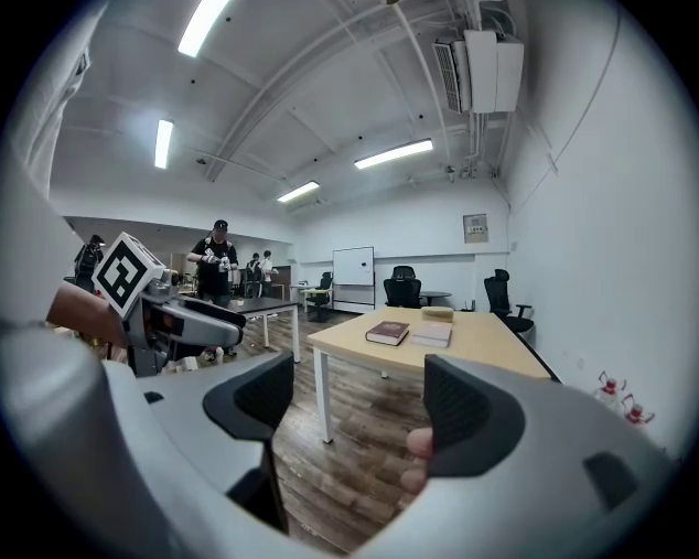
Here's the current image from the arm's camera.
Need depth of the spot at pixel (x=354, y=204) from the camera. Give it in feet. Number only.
13.3

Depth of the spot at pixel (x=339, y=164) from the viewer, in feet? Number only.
9.1

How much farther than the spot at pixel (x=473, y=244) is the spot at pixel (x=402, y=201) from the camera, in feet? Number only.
2.4

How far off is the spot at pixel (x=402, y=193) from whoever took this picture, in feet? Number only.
10.9

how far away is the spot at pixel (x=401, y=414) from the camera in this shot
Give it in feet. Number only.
3.4

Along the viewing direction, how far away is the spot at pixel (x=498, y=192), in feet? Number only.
7.3

